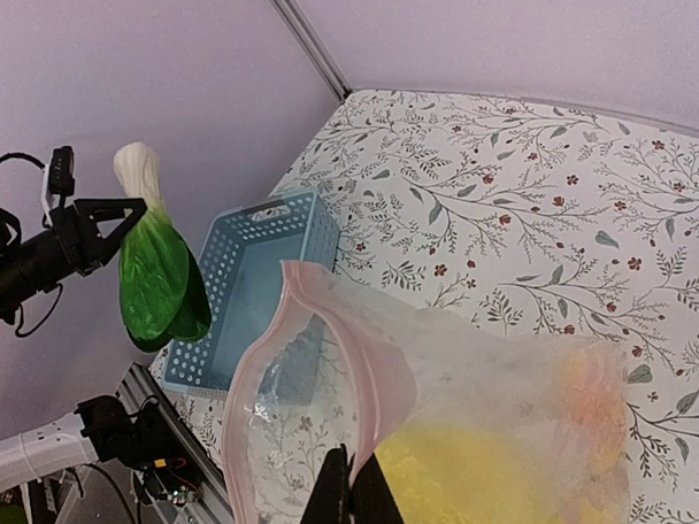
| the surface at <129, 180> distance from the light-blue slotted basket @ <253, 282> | 27.5 cm |
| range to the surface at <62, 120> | 46.3 cm |
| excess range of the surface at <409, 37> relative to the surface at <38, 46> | 20.7 cm |
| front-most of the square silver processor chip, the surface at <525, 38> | square silver processor chip not found |
